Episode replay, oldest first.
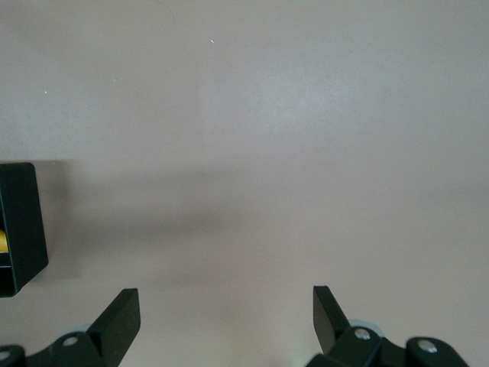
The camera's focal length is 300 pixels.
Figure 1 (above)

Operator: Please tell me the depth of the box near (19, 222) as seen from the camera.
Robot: 20.6 inches
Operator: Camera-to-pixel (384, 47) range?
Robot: 21.6 inches
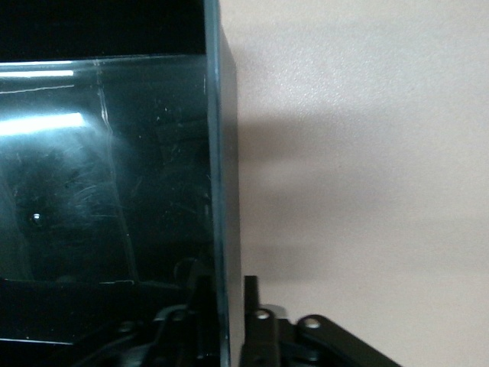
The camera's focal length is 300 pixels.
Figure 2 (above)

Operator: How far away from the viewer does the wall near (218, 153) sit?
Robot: 3.9 inches
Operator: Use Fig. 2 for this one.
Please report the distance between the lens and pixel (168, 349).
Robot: 3.6 inches
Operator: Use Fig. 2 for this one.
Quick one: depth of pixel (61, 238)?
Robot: 8.4 inches
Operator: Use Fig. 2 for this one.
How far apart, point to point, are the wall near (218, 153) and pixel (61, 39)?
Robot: 4.7 inches
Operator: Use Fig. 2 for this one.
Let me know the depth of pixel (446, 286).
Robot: 8.3 inches
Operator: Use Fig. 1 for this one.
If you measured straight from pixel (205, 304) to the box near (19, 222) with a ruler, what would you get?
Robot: 15.4 inches
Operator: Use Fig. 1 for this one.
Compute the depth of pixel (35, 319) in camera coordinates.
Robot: 25.9 inches
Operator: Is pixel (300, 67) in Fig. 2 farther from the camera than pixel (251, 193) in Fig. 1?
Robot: no
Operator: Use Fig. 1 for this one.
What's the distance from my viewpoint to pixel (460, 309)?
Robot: 25.3 inches
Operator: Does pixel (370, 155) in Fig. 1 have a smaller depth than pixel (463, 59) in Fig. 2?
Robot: no
